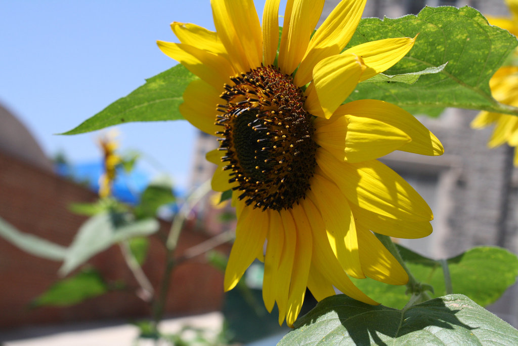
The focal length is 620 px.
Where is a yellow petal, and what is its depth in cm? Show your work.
Location: (299, 264)
Opposite edges: (292, 327), (301, 206)
Apparent span = √((301 − 292)² + (327 − 206)²) = 121 px
True span ≈ 5.6 cm
Distance = focal length × true span / apparent span = 620 × 5.6 / 121 = 28.7 cm
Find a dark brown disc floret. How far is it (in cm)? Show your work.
Location: (267, 139)
Opposite edges: (256, 68), (278, 209)
Apparent span = √((278 − 256)² + (209 − 68)²) = 143 px
True span ≈ 7.3 cm
Distance = focal length × true span / apparent span = 620 × 7.3 / 143 = 31.7 cm
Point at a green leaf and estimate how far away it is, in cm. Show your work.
Location: (144, 102)
Opposite edges: (63, 133), (196, 77)
Apparent span = √((196 − 63)² + (133 − 77)²) = 144 px
True span ≈ 7.5 cm
Distance = focal length × true span / apparent span = 620 × 7.5 / 144 = 32.3 cm
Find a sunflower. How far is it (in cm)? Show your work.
Location: (108, 164)
Opposite edges: (105, 197), (111, 133)
Apparent span = √((111 − 105)² + (197 − 133)²) = 64 px
True span ≈ 12.0 cm
Distance = focal length × true span / apparent span = 620 × 12.0 / 64 = 116.2 cm
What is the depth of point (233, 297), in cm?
113.5
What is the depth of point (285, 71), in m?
0.304
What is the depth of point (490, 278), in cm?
36.6
